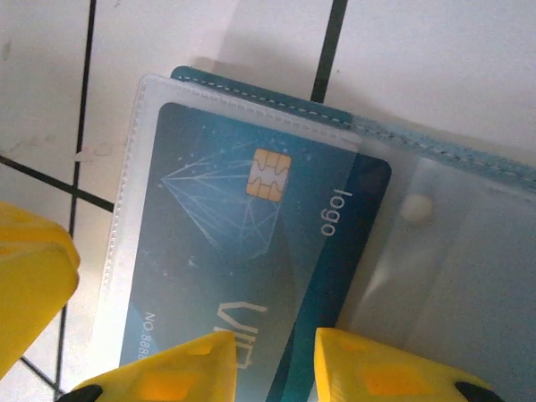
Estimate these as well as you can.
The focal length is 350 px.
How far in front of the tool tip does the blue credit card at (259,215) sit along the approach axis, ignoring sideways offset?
Along where the gripper points, the separation between its tips and the blue credit card at (259,215) is 1.1 cm.
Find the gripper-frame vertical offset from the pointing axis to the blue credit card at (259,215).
The TCP, moving up or down in the gripper frame to center on the blue credit card at (259,215), needs to go 3.4 cm up.
